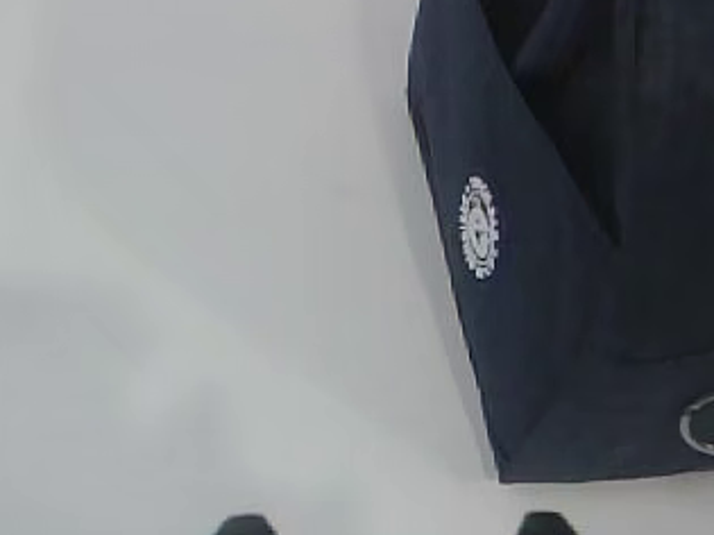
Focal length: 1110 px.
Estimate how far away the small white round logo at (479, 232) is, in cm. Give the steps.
True size ≈ 3.4 cm
Endpoints: (468, 180), (489, 278)
Size in pixels = √((489 - 468)² + (278 - 180)²) = 100 px
Distance = focal length × true size / size in pixels = 1110 × 3.4 / 100 = 37.7 cm
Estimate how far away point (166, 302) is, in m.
0.42
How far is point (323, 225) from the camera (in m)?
0.44
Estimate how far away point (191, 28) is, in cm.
51.4
